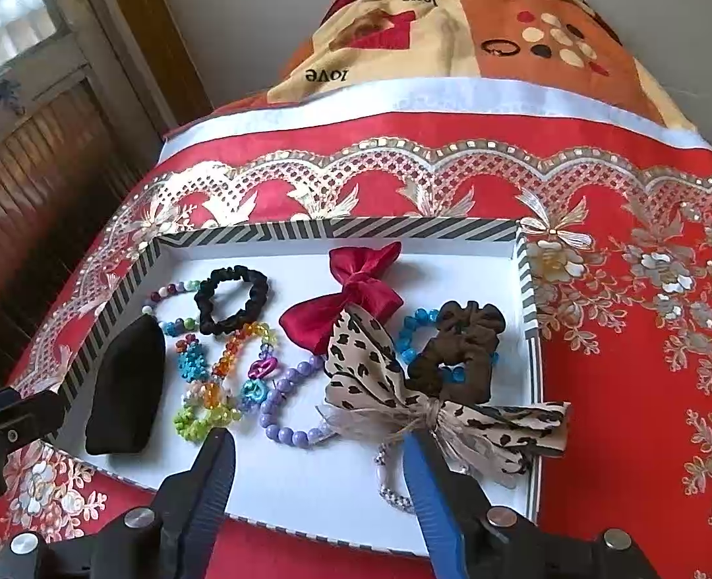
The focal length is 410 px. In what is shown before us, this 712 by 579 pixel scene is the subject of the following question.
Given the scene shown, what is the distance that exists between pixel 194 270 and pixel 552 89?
41.5 cm

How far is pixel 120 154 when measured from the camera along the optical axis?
63.2cm

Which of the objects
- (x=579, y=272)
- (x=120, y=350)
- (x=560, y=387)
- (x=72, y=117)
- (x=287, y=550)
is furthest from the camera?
(x=72, y=117)

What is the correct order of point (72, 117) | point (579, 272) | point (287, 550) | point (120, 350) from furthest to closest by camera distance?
point (72, 117) > point (579, 272) > point (120, 350) > point (287, 550)

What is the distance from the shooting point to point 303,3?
23.91 inches

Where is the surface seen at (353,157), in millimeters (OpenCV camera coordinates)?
(0, -131, 391)

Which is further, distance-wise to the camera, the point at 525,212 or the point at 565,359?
the point at 525,212

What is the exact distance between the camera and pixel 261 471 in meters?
0.219

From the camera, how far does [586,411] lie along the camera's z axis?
0.691 feet

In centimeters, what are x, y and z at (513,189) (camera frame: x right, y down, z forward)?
(14.5, -9.4, 34.7)

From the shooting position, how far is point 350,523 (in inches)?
7.49

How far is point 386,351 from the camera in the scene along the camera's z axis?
21.4cm

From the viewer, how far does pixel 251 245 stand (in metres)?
0.351

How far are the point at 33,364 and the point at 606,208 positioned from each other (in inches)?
23.59

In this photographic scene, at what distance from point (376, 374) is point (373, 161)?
0.780 feet

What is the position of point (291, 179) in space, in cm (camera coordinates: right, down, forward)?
(-6.3, -11.3, 40.2)

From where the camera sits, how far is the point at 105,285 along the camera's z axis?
0.396m

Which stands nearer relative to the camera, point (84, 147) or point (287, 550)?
point (287, 550)

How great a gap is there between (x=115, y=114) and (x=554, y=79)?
2.289 feet

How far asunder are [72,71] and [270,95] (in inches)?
15.03

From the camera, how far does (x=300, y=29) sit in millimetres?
651

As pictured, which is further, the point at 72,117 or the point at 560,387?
the point at 72,117

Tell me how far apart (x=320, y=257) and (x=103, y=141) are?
539 millimetres
